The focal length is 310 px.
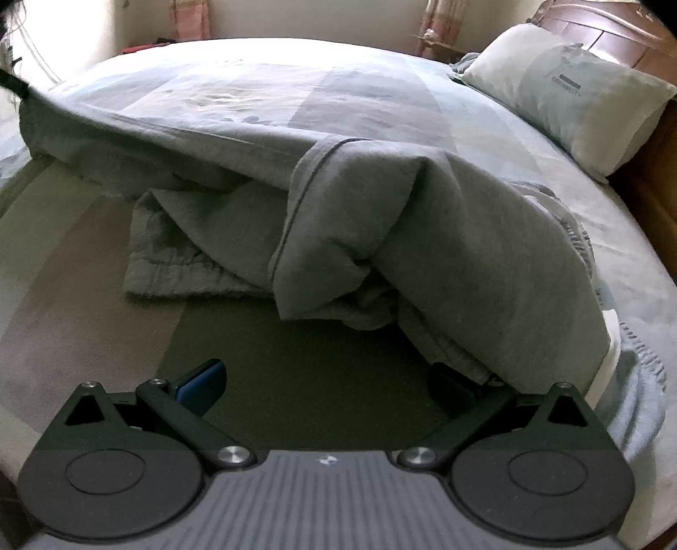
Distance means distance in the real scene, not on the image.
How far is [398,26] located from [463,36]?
1.521 ft

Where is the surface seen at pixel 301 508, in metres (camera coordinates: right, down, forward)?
(-0.005, 0.036, 0.044)

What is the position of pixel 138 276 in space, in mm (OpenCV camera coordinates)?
(-133, -11, 195)

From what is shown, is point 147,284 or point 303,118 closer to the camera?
point 147,284

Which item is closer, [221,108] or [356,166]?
[356,166]

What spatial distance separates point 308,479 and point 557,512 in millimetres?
46

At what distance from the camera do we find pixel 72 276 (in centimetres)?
20.2

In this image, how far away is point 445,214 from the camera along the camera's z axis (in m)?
0.120

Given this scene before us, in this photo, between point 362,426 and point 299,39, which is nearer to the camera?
point 362,426

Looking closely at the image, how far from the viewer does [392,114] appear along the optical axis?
0.452 m

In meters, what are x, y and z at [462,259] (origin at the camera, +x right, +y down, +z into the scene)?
(0.054, -0.013, 0.121)

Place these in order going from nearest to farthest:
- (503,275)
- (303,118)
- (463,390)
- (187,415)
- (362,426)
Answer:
(187,415) < (463,390) < (503,275) < (362,426) < (303,118)

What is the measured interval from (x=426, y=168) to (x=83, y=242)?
284mm

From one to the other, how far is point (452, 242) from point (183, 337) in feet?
0.530

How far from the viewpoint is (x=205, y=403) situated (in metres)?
0.109

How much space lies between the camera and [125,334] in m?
0.179

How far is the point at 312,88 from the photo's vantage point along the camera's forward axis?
0.500m

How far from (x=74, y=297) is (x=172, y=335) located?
0.341 ft

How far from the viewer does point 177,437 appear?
0.214ft

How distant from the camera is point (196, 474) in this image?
0.160 feet

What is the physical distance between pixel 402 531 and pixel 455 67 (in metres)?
1.457

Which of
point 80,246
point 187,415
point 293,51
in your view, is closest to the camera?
point 187,415

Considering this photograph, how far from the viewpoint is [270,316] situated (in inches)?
7.87
